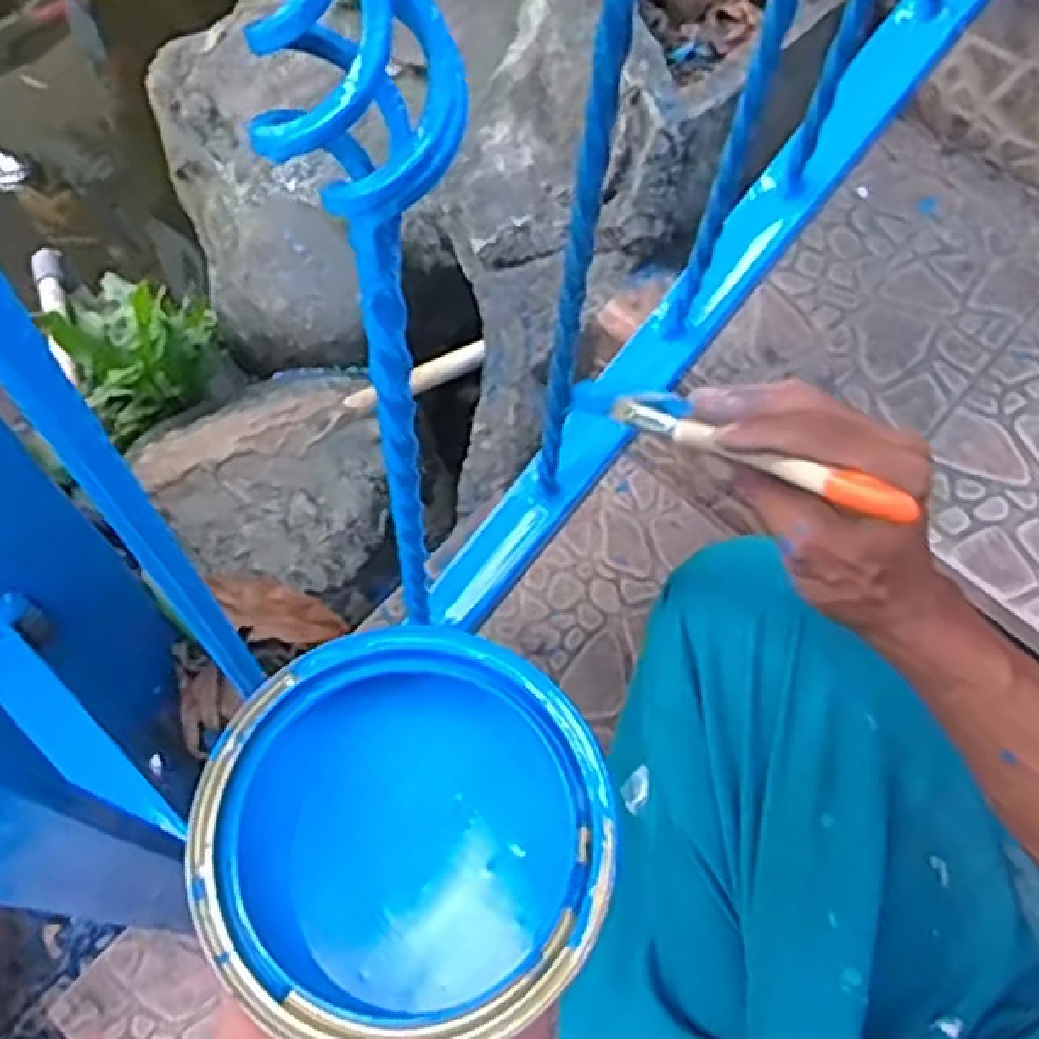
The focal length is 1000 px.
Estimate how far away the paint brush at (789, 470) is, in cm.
47.7
